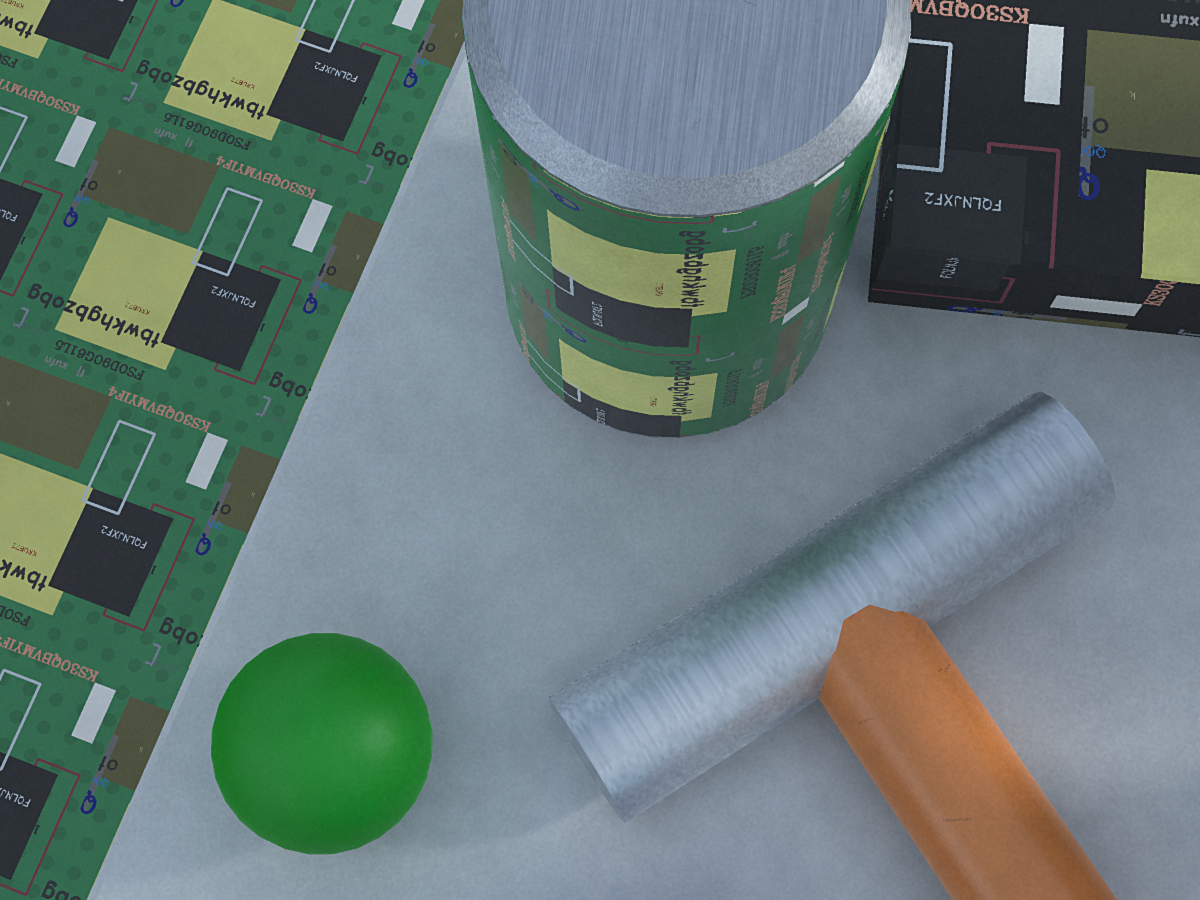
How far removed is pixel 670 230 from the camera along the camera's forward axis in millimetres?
290

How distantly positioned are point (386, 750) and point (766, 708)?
69 mm

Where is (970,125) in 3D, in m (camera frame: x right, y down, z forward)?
(0.071, -0.062, 0.384)

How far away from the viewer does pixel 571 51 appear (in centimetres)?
28.8

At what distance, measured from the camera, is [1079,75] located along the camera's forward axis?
38.7 centimetres

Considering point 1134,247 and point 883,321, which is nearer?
point 1134,247

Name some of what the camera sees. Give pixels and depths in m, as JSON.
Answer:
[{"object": "hammer", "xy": [872, 658], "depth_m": 0.360}]

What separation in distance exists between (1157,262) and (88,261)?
110.3cm

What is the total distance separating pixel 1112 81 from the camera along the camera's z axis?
1.268 ft

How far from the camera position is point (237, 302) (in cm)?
136.6

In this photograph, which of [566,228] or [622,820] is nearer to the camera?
[566,228]

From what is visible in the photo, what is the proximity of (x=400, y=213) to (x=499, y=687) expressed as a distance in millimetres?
101

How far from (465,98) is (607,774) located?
149mm

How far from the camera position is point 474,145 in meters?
0.416

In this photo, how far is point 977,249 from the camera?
0.377 meters

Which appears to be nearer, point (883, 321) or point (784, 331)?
point (784, 331)

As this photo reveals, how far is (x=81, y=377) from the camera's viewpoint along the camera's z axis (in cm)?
135.2

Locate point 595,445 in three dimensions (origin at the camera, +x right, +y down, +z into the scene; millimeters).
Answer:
(-1, -1, 398)
